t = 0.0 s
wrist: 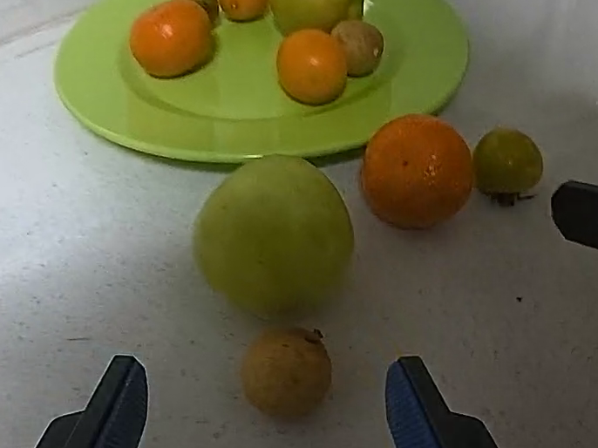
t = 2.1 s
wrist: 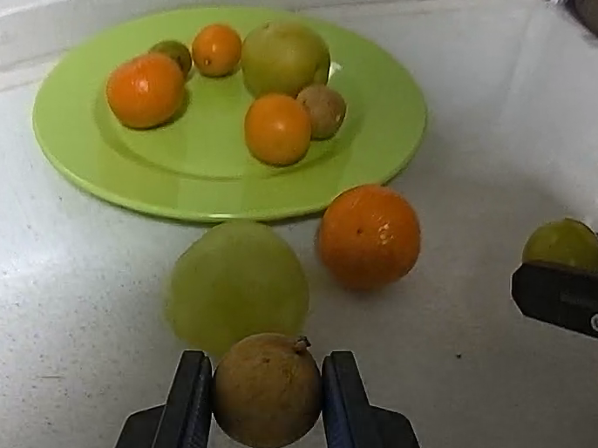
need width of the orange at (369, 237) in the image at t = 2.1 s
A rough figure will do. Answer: Side to side, the width of the orange at (369, 237) in the image at t = 2.1 s is about 4 cm.
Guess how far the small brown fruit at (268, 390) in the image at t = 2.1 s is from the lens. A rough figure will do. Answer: The range from the camera to the small brown fruit at (268, 390) in the image at t = 2.1 s is 11 cm.
